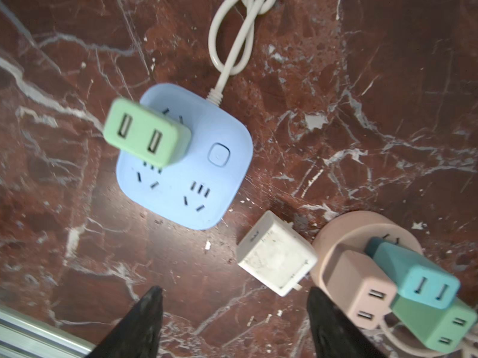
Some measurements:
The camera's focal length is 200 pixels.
Suppose the image were accidentally flipped horizontally. Would the power strip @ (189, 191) then show up to the right or left of the green plug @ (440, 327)? Right.
Relative to the gripper in the camera image, which side does the green plug leave unoccupied, right or left? Left.
If the wrist camera were remounted upside down, on which side of the gripper would the green adapter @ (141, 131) show up in its photos, right or left? Right.
Were the two exactly the same model, which would appear tinier in this gripper's view, the power strip or the green adapter? The power strip.
Cropping in from just one edge, from which edge, bottom or top, would the green plug survive longer than the green adapter? Top.
